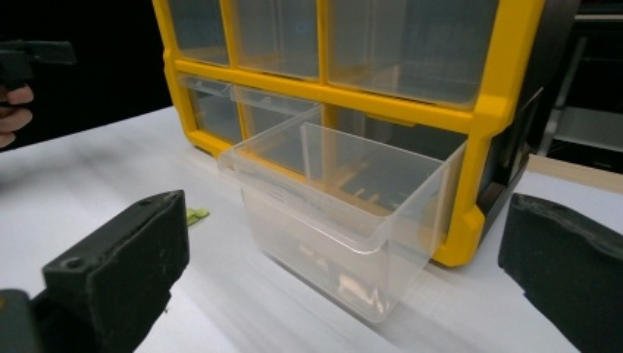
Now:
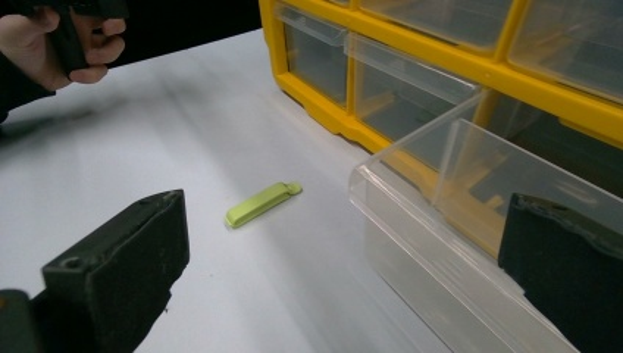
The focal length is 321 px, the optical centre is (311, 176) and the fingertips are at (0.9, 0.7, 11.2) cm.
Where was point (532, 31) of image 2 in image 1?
[342, 65]
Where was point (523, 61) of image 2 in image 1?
[338, 81]
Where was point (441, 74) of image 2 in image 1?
[294, 100]
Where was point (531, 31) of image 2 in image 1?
[340, 65]
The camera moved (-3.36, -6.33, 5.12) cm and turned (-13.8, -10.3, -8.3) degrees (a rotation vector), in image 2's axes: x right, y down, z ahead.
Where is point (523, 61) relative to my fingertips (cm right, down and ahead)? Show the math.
Same point in image 1: (338, 81)
Lens distortion: small
Corrected for the turn = (338, 81) rotated by (13.8, 10.3, 8.3) degrees = (426, -7)
Shift in x = 426 − 523 = -97 px
Pixels from centre = 426 − 311 = 115 px
Depth = (focal length × move right − pixels from centre × move ahead) ÷ shift = (321 × (-3.36) − 115 × 5.12) ÷ (-97) = (-1078.56 − 588.8) ÷ (-97) = -1667.36 ÷ (-97) = 17.2 cm
Right of the camera ≈ 11.5 cm
Down from the camera ≈ -6.3 cm
Offset = (right, down, depth) − fingertips = (11.5, -6.3, 17.2) − (0.9, 0.7, 11.2) = (10.6, -7.0, 6.0) cm
Between the fingers? no
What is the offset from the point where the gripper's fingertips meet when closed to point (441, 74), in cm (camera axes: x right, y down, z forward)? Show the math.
Same point in image 1: (294, 100)
Lens distortion: small
Corrected for the turn = (294, 100) rotated by (13.8, 10.3, 8.3) degrees = (372, 13)
Shift in x = 372 − 441 = -69 px
Pixels from centre = 372 − 311 = 61 px
Depth = (focal length × move right − pixels from centre × move ahead) ÷ shift = (321 × (-3.36) − 61 × 5.12) ÷ (-69) = (-1078.56 − 312.32) ÷ (-69) = -1390.88 ÷ (-69) = 20.2 cm
Right of the camera = (x − centre x) × depth ÷ focal length = (441 − 311) × 20.2 ÷ 321 = 8.2 cm
Down from the camera = (y − centre y) × depth ÷ focal length = (74 − 176) × 20.2 ÷ 321 = -6.4 cm
Offset = (right, down, depth) − fingertips = (8.2, -6.4, 20.2) − (0.9, 0.7, 11.2) = (7.3, -7.1, 9.0) cm
Between the fingers? no
